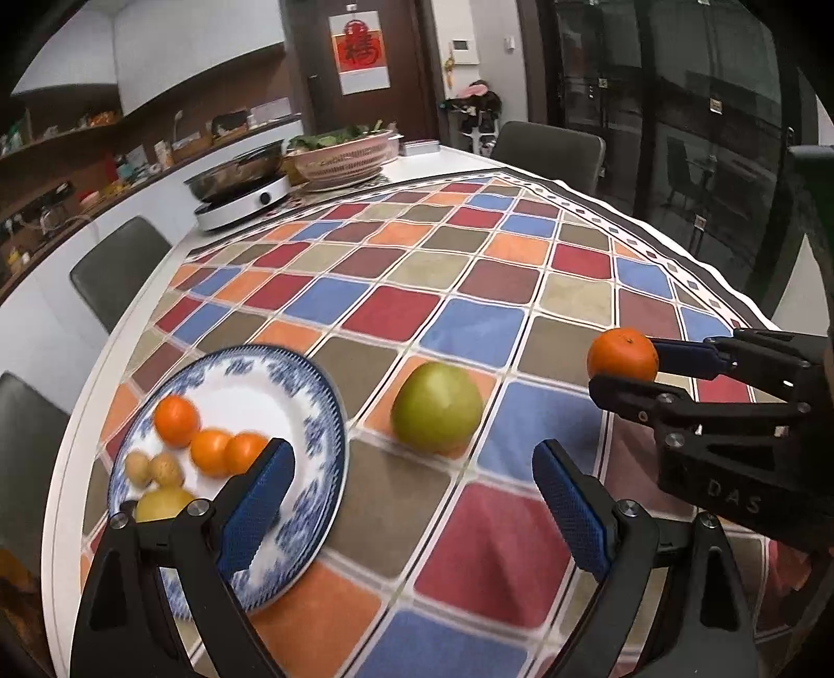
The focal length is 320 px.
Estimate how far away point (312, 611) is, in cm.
11.6
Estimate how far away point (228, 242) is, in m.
0.512
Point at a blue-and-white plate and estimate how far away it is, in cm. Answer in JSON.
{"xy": [270, 391], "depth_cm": 21.8}
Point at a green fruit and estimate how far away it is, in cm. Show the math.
Position in the image: (438, 406)
Edge pixels: (418, 449), (459, 367)
Span in the image = √((459 − 418)² + (449 − 367)²) = 92 px
True span ≈ 4.7 cm
Distance from the camera = focal length × true span / span in the image = 320 × 4.7 / 92 = 16.3 cm
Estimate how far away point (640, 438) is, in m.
0.158
